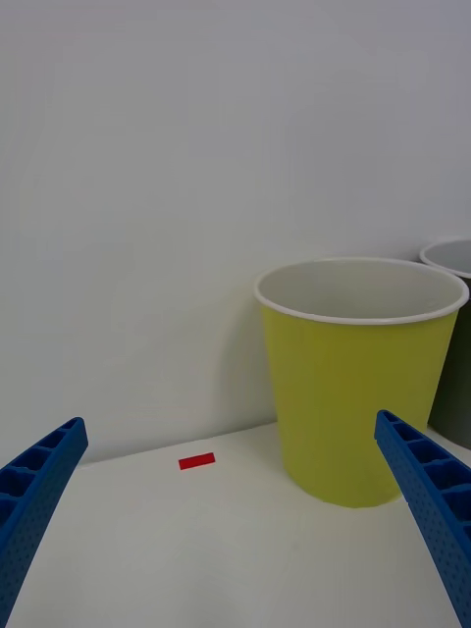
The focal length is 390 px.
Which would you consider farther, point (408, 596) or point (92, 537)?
point (92, 537)

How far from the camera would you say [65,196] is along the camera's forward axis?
399 millimetres

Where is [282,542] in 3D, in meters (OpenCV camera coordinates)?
(0.048, 0.225, 0.382)

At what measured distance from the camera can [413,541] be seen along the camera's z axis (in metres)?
0.371

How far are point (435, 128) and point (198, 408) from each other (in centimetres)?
46.9

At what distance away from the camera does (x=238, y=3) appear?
375 millimetres

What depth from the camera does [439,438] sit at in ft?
1.643

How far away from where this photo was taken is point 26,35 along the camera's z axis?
34.5cm

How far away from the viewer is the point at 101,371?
476 millimetres

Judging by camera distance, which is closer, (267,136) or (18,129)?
(18,129)

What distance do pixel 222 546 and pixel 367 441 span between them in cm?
17.9

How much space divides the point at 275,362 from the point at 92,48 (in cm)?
34.7

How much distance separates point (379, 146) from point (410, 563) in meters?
0.446

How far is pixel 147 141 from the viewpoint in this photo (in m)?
0.399

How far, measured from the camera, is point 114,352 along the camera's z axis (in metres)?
0.472

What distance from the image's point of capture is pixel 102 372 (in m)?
0.477

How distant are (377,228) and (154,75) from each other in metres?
0.316

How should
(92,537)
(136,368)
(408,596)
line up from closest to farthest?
1. (408,596)
2. (92,537)
3. (136,368)

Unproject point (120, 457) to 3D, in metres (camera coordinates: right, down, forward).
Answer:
(-0.155, 0.193, 0.523)

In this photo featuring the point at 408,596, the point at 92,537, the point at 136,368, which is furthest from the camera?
the point at 136,368

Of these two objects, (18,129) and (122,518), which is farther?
(122,518)

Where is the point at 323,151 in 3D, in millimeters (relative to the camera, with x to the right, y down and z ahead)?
(104, -192, 447)

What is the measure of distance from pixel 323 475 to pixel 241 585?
5.18 inches
